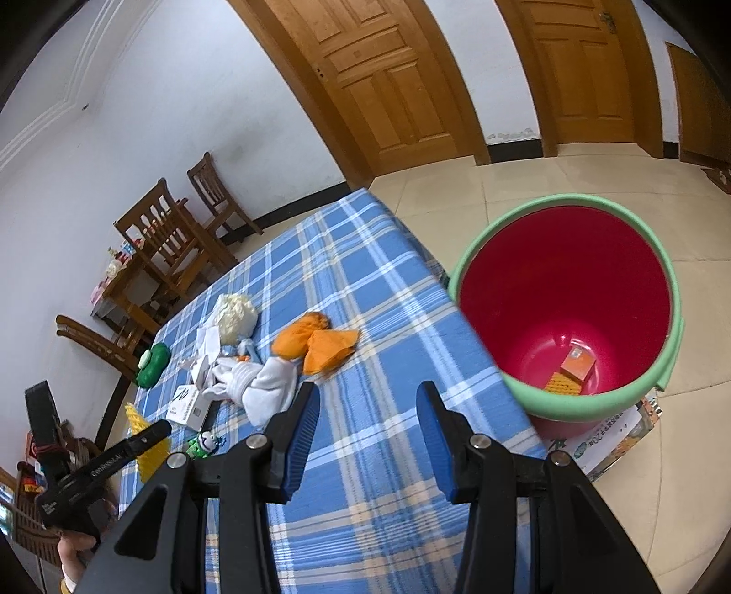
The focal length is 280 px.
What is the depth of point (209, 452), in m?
0.224
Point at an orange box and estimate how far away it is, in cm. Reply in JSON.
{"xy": [577, 366], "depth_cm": 31.5}
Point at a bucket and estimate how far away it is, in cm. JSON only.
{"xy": [564, 271], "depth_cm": 31.1}
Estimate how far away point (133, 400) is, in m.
1.719
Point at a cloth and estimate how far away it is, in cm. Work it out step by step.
Position in the image: (328, 347)
Edge pixels: (307, 352), (353, 352)
Apparent size = 353 − 307 = 46 px
Actual size ≈ 3.7 cm
Distance from the camera = focal length × actual size ÷ apparent size = 280 × 3.7 ÷ 46 = 22.5 cm
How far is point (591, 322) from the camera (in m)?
0.332
